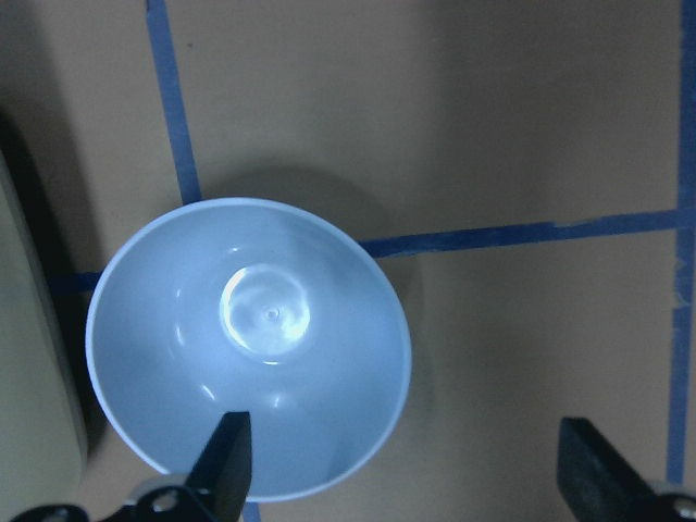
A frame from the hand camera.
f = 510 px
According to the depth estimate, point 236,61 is 24.0 cm from the camera.
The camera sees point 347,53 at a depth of 23.7 cm.
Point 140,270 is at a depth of 21.6 cm.
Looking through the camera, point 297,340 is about 26.1 cm away.
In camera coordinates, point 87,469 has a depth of 29.8 cm.
